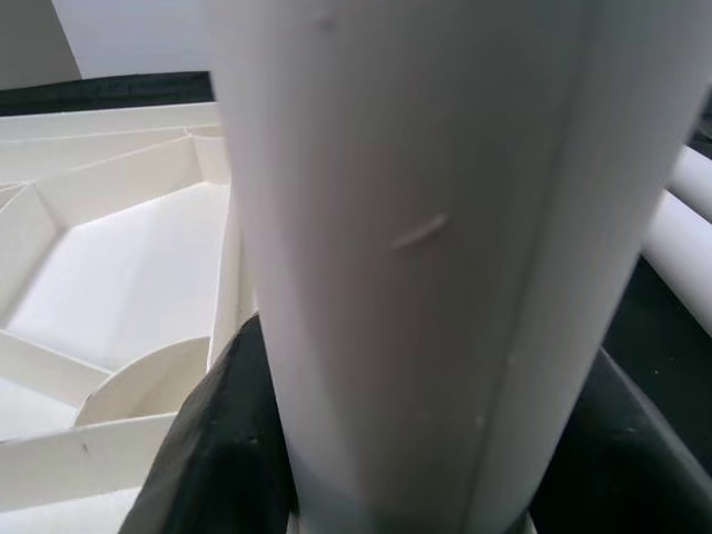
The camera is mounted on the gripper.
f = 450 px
Find the distance between the surface at x=219, y=293 and the camera. Use millimeters. Answer: 173 mm
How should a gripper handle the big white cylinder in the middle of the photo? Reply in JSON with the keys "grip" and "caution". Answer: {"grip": "close evenly on opposite sides of the cylinder", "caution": "its surface looks smooth, so hold it steadily to stop it slipping or rolling"}
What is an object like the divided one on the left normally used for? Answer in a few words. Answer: Holding and sorting items
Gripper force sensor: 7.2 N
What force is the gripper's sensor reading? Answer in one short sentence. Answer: The gripper's force sensor reads 7.2 N.
Is distance camera to the surface at x=70, y=429 smaller than 60 mm? Answer: No
Estimate how far from the lens the spot @ x=422, y=255 is. Use millimeters. Answer: 49 mm
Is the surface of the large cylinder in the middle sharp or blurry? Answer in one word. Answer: Blurry
